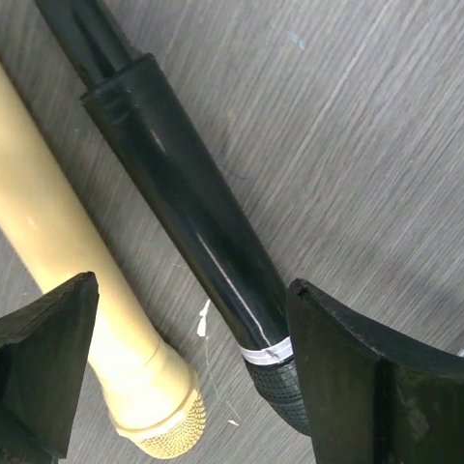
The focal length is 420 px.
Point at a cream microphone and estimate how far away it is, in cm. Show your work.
Location: (16, 185)
Edges: (5, 237), (75, 194)
Size in pixels = √((75 - 5)² + (237 - 194)²) = 82 px
Real size ≈ 3.3 cm
Distance from the camera = focal length · real size / size in pixels = 420 · 3.3 / 82 = 16.9 cm
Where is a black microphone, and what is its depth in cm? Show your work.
Location: (190, 203)
Edges: (162, 224), (227, 184)
Size in pixels = √((227 - 162)² + (224 - 184)²) = 76 px
Real size ≈ 3.1 cm
Distance from the camera = focal length · real size / size in pixels = 420 · 3.1 / 76 = 17.1 cm
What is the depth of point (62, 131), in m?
0.178
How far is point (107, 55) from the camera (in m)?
0.142
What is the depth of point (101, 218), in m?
0.198
